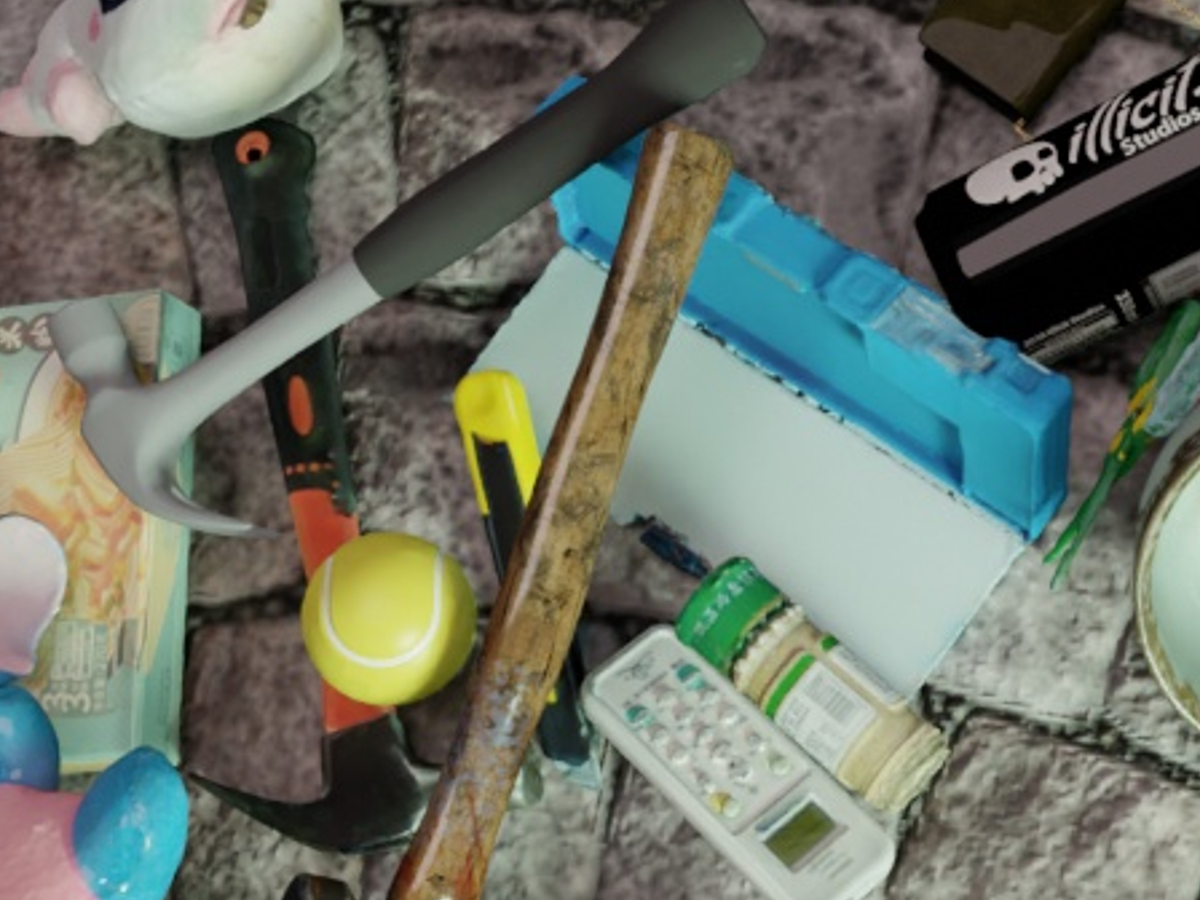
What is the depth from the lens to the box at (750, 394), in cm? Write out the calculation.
Edges: (551, 200), (1054, 517)
Actual size parallel to the image plane: about 23.0 cm
Apparent size = sqrt((1054 - 551)^2 + (517 - 200)^2) = 595 px
Focal length: about 2460 px
Depth = focal length * actual size / apparent size = 2460 * 23.0 / 595 = 95.1 cm
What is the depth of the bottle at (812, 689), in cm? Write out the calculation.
Edges: (696, 585), (928, 790)
Actual size parallel to the image plane: about 11.6 cm
Apparent size = sqrt((928 - 696)^2 + (790 - 585)^2) = 310 px
Depth = focal length * actual size / apparent size = 2460 * 11.6 / 310 = 92.1 cm
